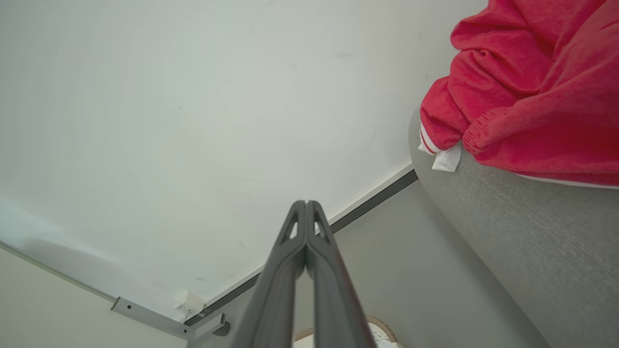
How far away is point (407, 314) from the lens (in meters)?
0.511

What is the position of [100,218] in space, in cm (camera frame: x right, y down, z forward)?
(-68.0, 8.5, 74.8)

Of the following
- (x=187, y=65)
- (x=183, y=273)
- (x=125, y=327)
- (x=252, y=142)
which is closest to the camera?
(x=187, y=65)

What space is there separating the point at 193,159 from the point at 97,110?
24.7 cm

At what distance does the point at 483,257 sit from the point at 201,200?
71.0cm

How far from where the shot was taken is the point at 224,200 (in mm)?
736

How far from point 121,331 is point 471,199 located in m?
1.019

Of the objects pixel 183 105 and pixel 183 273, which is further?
pixel 183 273

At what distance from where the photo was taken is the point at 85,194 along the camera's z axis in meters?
0.696

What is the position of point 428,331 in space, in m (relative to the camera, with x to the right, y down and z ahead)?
(0.237, 0.278, 0.463)

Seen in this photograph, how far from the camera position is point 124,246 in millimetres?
818

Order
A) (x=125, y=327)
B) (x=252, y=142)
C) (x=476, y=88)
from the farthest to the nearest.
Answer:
1. (x=125, y=327)
2. (x=252, y=142)
3. (x=476, y=88)

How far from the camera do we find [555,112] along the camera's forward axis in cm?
12.7

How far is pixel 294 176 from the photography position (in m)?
0.705

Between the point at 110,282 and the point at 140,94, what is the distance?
794 millimetres

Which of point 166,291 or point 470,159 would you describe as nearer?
point 470,159

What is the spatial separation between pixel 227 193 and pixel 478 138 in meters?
0.665

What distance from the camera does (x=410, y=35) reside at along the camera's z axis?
0.521 meters

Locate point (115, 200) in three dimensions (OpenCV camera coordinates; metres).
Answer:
(-0.598, 0.025, 0.715)

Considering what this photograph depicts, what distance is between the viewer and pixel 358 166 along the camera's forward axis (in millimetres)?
699

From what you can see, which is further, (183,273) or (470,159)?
(183,273)

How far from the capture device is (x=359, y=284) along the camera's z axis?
2.119 ft

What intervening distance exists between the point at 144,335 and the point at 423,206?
99.3 centimetres
